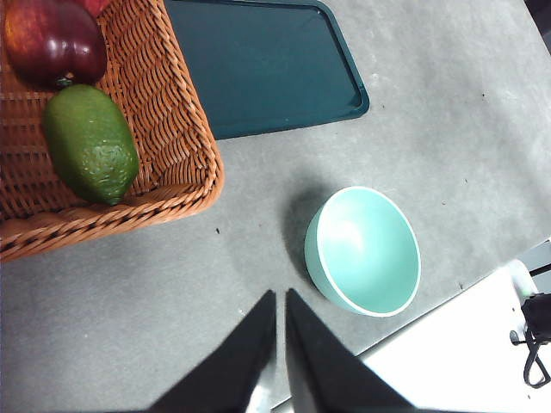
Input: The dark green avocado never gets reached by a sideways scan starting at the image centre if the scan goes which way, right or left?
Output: right
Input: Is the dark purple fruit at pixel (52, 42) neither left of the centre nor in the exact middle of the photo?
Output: no
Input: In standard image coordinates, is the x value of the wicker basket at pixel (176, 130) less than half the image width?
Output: yes
